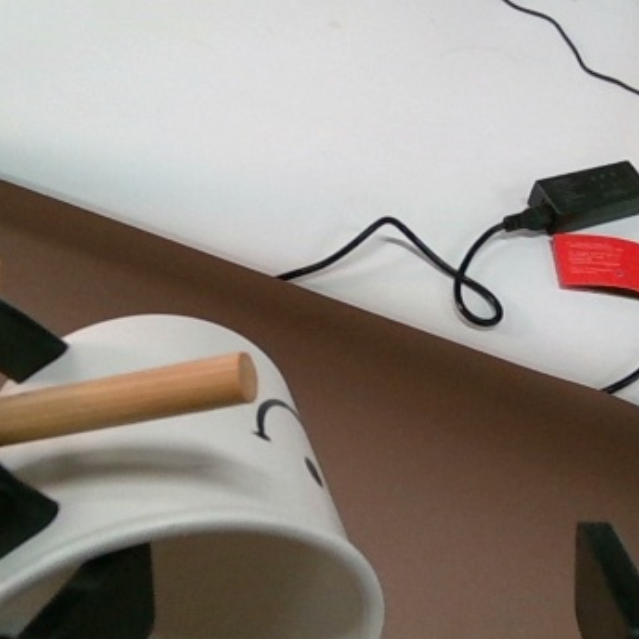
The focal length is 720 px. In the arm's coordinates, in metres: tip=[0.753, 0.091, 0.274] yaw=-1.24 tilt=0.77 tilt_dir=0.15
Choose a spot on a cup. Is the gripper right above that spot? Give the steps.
Cup: pixel (268, 600)
Spot straight below the gripper: (367, 541)
Error right in the picture ~ -0.022 m
Error up in the picture ~ -0.005 m
Picture right, in the arm's axes = (cos(yaw), sin(yaw)) = (cos(-1.24), sin(-1.24)) = (0.325, -0.946)
Picture up, in the arm's axes = (-sin(yaw), cos(yaw)) = (0.946, 0.325)
Move = error right * picture right + error up * picture up = -0.022 * (0.325, -0.946) + (-0.005) * (0.946, 0.325) = (-0.012, 0.019) m
Target = tip + move = (0.753, 0.091) + (-0.012, 0.019) = (0.741, 0.110) m
Length of the move = sqrt((-0.012)**2 + 0.019**2) = 0.022 m
Lined up (within 0.02 m)? 0.022 >= 0.02, so no
